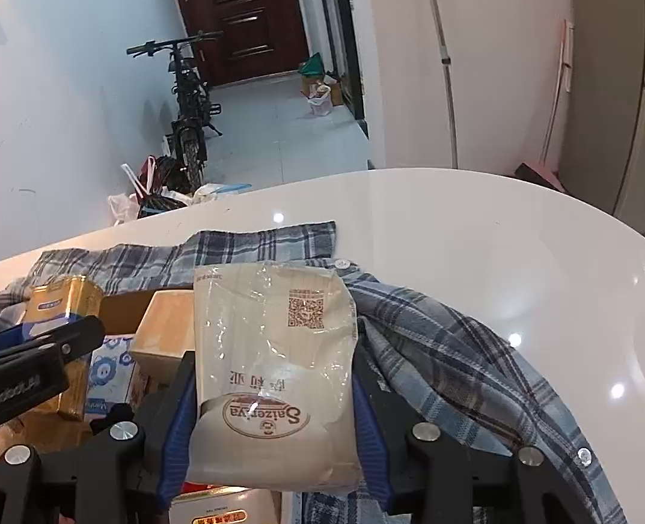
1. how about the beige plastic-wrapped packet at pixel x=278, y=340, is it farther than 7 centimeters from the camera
Yes
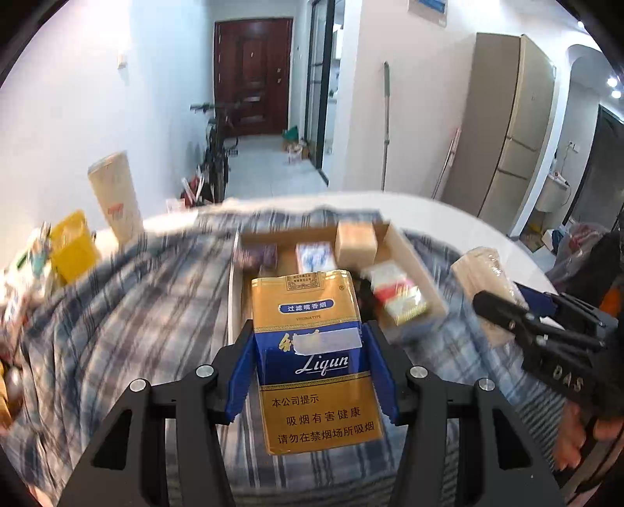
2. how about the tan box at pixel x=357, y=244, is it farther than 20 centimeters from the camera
Yes
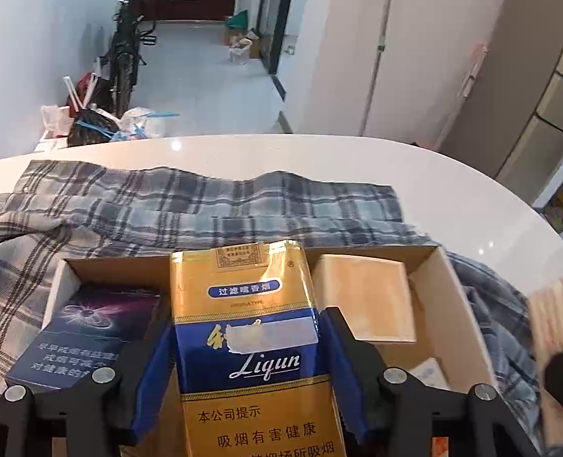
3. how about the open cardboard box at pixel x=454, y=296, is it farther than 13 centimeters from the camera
Yes
